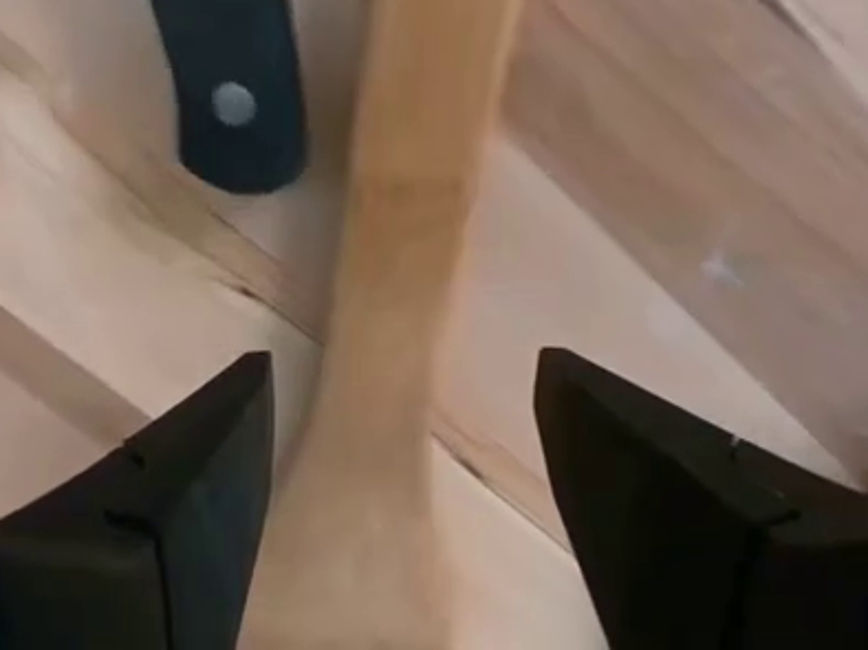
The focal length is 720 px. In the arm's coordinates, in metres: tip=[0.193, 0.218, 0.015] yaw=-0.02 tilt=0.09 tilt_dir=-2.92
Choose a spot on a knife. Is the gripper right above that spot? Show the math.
Knife: at (217, 9)
Going straight down, the gripper lands at: (416, 282)
Offset right in the picture ≈ -0.034 m
Offset up in the picture ≈ 0.051 m
Picture right, in the arm's axes = (cos(yaw), sin(yaw)) = (cos(-0.02), sin(-0.02)) = (1.000, -0.020)
Picture up, in the arm's axes = (-sin(yaw), cos(yaw)) = (0.020, 1.000)
Move = offset right × picture right + offset up × picture up = -0.034 × (1.000, -0.020) + 0.051 × (0.020, 1.000) = (-0.033, 0.052) m
Goal = tip + move = (0.193, 0.218) + (-0.033, 0.052) = (0.160, 0.270) m
Distance to move = √((-0.033)² + 0.052²) = 0.062 m
Lined up (within 0.02 m)? 0.062 ≥ 0.02, so no
